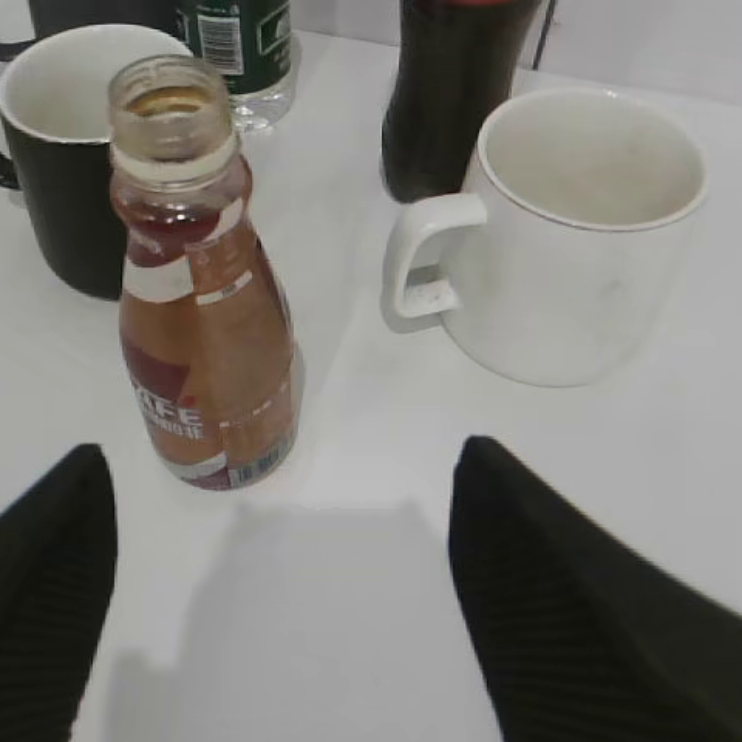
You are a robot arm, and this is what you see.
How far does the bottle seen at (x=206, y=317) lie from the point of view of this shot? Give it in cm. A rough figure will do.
Depth: 21 cm.
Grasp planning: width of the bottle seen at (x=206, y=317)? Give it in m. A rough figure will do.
Best guess: 0.04 m.
